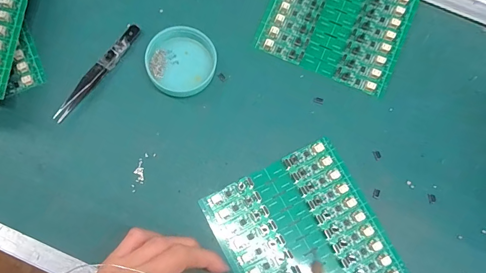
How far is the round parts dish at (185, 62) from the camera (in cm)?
31.6
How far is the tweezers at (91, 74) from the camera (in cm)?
31.2
